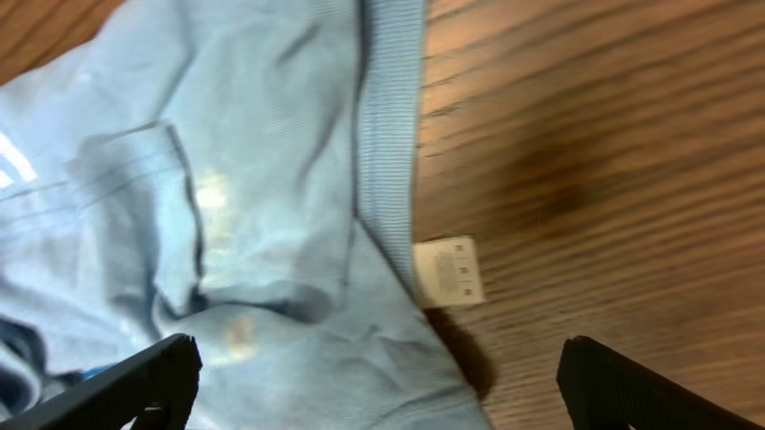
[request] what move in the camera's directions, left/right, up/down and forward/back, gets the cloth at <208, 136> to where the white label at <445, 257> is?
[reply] 8.4 centimeters to the right, 4.3 centimeters down, 1.0 centimeters forward
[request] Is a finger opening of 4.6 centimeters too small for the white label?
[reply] no
